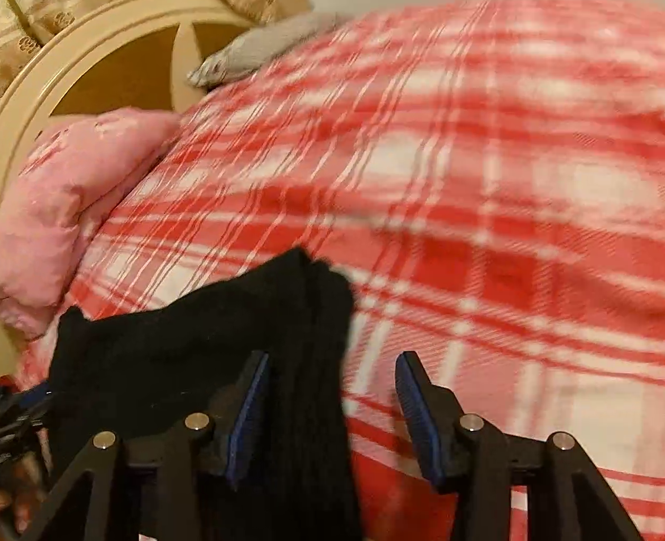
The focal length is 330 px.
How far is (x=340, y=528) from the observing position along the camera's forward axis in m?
0.102

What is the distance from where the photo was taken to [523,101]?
0.248 metres

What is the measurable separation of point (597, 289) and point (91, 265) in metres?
0.604

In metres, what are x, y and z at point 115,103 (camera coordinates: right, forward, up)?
(-0.688, 0.760, 0.533)

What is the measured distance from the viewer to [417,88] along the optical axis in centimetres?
32.7

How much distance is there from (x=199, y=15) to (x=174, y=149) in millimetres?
789

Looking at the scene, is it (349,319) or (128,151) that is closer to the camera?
(349,319)

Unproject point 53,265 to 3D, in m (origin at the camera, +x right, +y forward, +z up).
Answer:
(-0.467, 0.395, 0.010)

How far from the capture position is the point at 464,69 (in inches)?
12.86

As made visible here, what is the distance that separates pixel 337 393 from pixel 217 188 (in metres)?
0.303

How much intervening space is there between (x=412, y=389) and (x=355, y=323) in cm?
7.5

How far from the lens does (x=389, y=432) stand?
128 mm

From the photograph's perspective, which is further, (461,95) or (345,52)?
(345,52)

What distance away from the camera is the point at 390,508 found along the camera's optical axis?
0.106 m

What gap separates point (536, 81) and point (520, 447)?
14.57 inches

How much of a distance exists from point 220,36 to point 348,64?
868 millimetres

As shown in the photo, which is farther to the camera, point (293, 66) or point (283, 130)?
point (293, 66)

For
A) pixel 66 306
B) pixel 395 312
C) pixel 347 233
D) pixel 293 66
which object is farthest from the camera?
pixel 293 66

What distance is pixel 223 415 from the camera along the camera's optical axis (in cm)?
8.0

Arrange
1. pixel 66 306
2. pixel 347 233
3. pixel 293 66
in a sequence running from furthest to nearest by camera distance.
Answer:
pixel 293 66 → pixel 66 306 → pixel 347 233

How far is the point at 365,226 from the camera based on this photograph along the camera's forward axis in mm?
214

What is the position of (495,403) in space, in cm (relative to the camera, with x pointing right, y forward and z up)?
(7.0, 11.9, -5.7)

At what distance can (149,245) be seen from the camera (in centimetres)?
35.2
